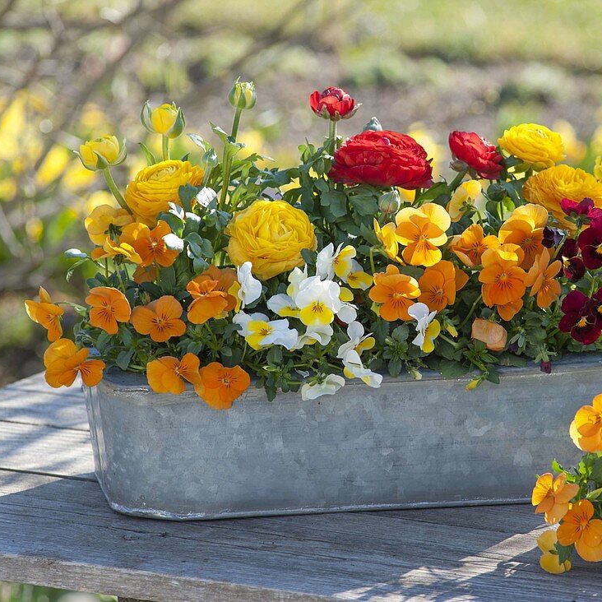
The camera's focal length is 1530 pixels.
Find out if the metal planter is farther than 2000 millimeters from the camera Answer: no
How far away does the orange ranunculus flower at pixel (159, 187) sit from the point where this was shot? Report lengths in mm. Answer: 1164 millimeters
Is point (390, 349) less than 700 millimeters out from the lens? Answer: no
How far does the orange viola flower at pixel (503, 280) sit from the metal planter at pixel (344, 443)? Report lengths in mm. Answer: 184 millimeters
